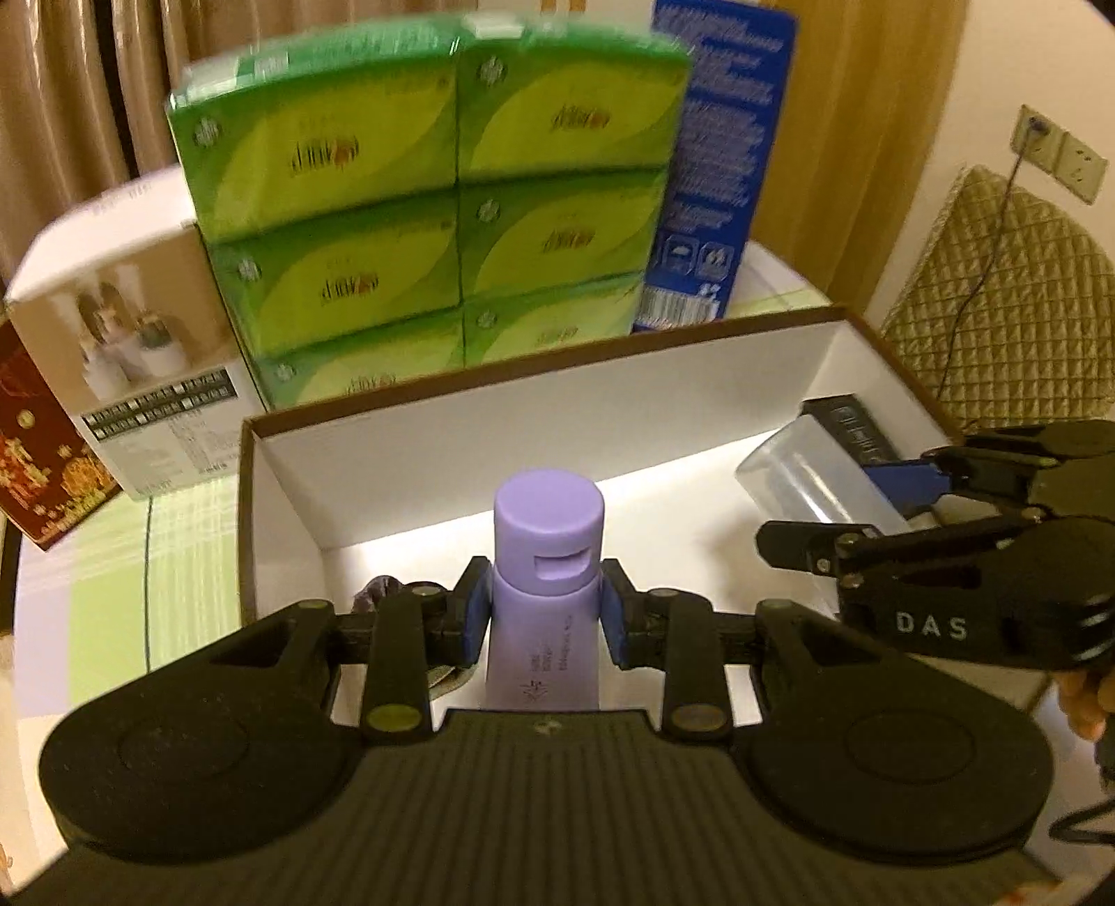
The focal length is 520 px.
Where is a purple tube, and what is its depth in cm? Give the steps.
Location: (543, 662)
Edge pixels: (492, 589), (599, 592)
Size in pixels = sqrt((599 - 492)^2 + (592 - 589)^2) = 107 px
Real size: about 2.7 cm
Distance = focal length * real size / size in pixels = 520 * 2.7 / 107 = 13.1 cm
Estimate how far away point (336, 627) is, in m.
0.092
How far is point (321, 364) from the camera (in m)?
0.288
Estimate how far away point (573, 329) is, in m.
0.358
